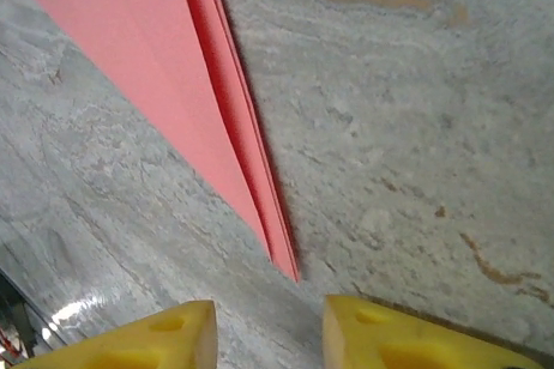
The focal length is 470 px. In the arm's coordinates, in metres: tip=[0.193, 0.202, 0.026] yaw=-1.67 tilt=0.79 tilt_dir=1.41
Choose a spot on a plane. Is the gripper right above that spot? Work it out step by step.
Plane: at (120, 11)
Where the gripper would land: (317, 284)
Error right in the image ≈ -0.064 m
Error up in the image ≈ 0.055 m
Image right, in the arm's axes = (cos(yaw), sin(yaw)) = (cos(-1.67), sin(-1.67)) = (-0.099, -0.995)
Image up, in the arm's axes = (-sin(yaw), cos(yaw)) = (0.995, -0.099)
Move = error right · image right + error up · image up = -0.064 · (-0.099, -0.995) + 0.055 · (0.995, -0.099) = (0.061, 0.058) m
New position = tip + move = (0.193, 0.202) + (0.061, 0.058) = (0.254, 0.260) m
Distance to move = √(0.061² + 0.058²) = 0.084 m
Lined up (within 0.02 m)? 0.084 ≥ 0.02, so no
